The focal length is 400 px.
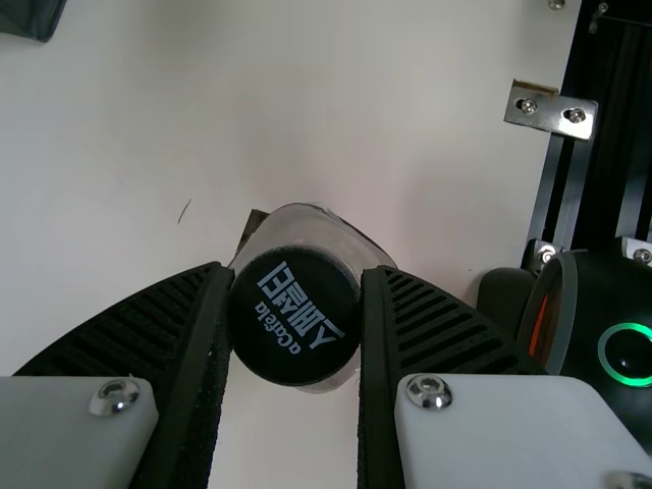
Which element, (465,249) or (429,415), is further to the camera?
(465,249)

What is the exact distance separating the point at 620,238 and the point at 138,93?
0.426m

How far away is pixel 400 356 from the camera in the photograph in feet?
0.279

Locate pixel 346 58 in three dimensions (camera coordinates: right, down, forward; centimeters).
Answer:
(1.8, -15.7, 34.6)

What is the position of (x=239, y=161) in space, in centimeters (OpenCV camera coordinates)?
(-7.4, -6.6, 34.1)

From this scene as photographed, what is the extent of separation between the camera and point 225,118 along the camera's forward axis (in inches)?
13.68

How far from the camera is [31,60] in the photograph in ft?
1.217

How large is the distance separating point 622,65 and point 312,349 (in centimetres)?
37.7

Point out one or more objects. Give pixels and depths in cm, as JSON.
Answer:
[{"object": "round black cap", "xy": [296, 352], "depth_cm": 11.6}]

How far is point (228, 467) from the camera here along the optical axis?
307 mm

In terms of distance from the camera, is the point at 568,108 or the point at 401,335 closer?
the point at 401,335

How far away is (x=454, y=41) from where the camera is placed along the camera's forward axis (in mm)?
341

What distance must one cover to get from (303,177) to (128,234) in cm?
15.8

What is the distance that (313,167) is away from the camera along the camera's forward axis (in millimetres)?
335

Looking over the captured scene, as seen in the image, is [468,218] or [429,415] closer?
[429,415]

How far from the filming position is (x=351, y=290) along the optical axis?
0.375ft

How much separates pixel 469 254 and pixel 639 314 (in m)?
0.153

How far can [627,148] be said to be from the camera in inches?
12.69
